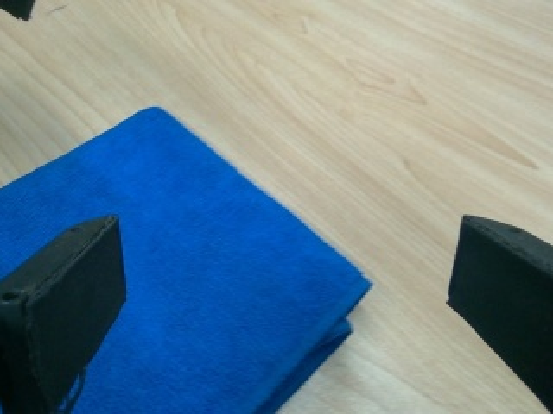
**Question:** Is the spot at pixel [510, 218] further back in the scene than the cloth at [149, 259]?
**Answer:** Yes.

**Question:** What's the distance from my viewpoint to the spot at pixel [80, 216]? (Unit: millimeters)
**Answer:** 155 mm.

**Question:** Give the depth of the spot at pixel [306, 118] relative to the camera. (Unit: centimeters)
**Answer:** 22.7 cm.

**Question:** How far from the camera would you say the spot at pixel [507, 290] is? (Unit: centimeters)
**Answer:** 7.7 cm.

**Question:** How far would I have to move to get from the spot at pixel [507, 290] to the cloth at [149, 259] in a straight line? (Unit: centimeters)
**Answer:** 11.9 cm.

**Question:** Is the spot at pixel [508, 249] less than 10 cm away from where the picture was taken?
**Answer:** Yes.

